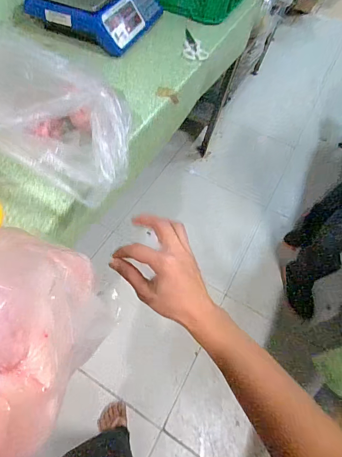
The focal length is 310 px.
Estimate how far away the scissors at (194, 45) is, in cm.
99.5
